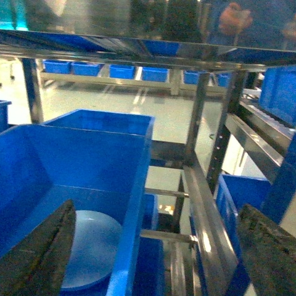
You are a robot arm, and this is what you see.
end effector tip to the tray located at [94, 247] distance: 40.4 centimetres.
